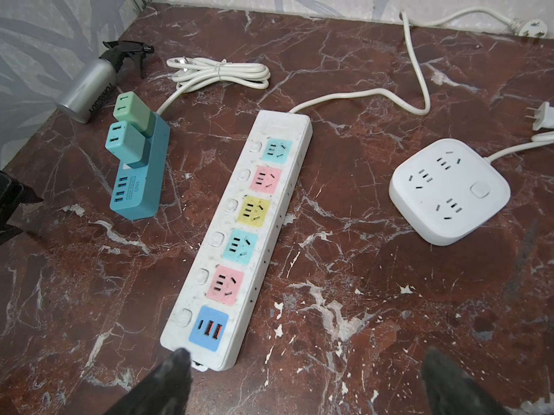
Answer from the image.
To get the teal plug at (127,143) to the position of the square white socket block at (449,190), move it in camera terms 386 millimeters right, 64 millimeters down and 56 millimeters back.
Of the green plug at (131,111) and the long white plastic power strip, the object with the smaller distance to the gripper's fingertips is the long white plastic power strip.
